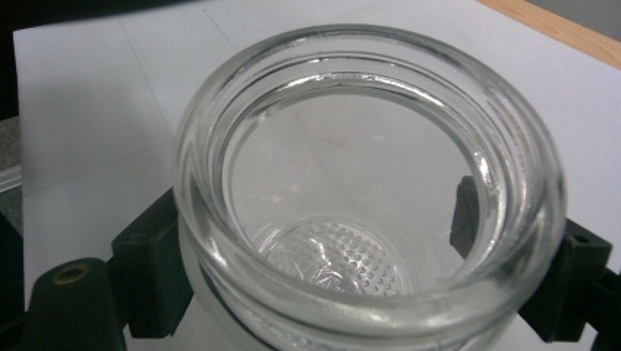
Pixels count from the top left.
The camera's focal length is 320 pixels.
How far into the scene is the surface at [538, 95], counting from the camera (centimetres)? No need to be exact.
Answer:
Approx. 28 centimetres
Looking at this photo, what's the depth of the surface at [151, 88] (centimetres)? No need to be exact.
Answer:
Approx. 30 centimetres
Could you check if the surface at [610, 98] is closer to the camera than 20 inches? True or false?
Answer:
True
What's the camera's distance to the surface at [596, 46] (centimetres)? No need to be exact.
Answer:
Approx. 36 centimetres
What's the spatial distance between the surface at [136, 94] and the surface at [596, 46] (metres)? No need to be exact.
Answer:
Approx. 0.50 metres
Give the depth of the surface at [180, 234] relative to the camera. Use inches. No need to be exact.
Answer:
Approx. 3 inches
